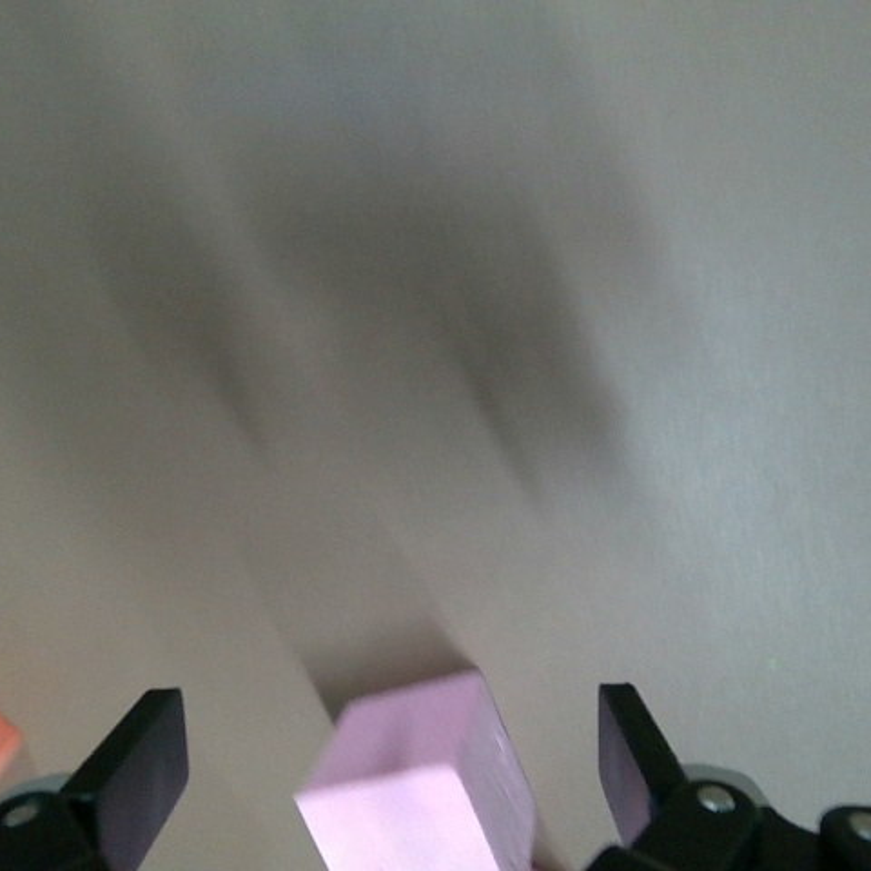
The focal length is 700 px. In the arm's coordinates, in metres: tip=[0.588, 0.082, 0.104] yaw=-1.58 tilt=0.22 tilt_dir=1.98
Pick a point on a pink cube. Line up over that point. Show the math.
Pink cube: pixel (420, 781)
Going straight down, the gripper lands at: (463, 539)
Gap right in the picture ≈ -0.006 m
Gap up in the picture ≈ -0.064 m
Picture right, in the arm's axes = (cos(yaw), sin(yaw)) = (cos(-1.58), sin(-1.58)) = (-0.009, -1.000)
Picture up, in the arm's axes = (-sin(yaw), cos(yaw)) = (1.000, -0.009)
Move = gap right × picture right + gap up × picture up = -0.006 × (-0.009, -1.000) + (-0.064) × (1.000, -0.009) = (-0.064, 0.007) m
Target = tip + move = (0.588, 0.082) + (-0.064, 0.007) = (0.524, 0.089) m
Length of the move = √((-0.064)² + 0.007²) = 0.064 m
Lined up before the move (within 0.02 m)? 0.064 ≥ 0.02, so no
